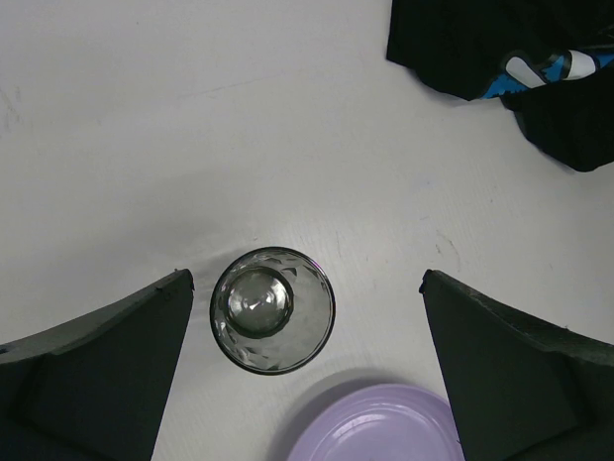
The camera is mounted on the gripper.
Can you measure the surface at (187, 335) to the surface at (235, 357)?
0.090 m
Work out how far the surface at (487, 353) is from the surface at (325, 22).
0.374 m
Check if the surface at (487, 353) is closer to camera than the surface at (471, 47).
yes
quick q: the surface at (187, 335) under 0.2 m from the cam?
no
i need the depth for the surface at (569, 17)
0.320 m
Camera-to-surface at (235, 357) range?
0.246 m
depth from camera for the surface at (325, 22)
0.384 m
